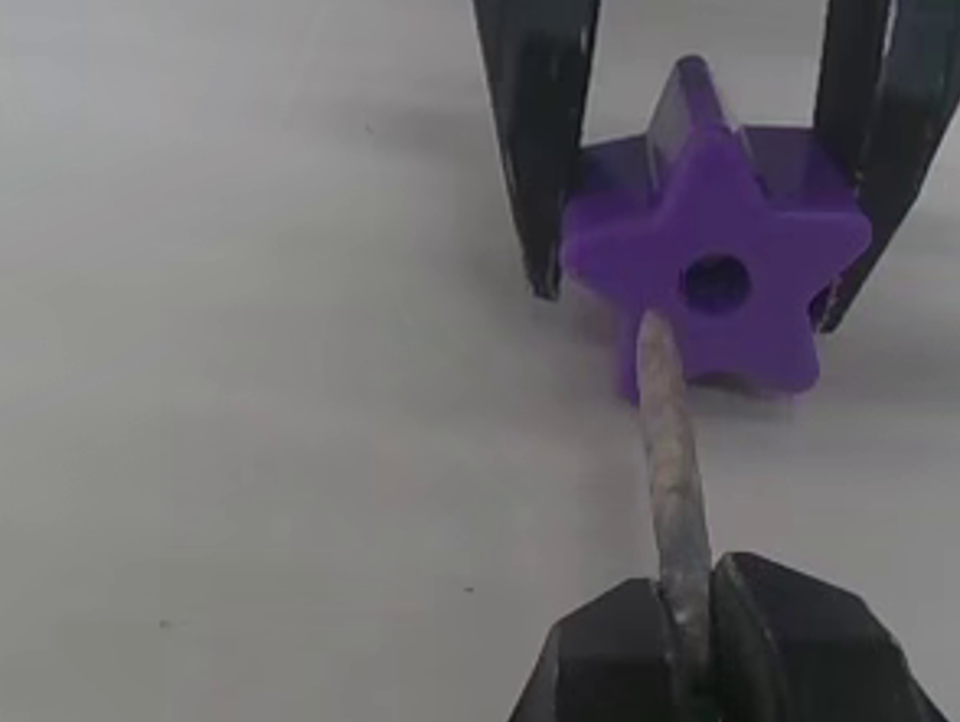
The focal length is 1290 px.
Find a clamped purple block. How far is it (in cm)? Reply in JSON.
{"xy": [713, 220], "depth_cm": 13.2}
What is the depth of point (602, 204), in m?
0.137
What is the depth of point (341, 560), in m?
0.126
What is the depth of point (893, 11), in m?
0.135
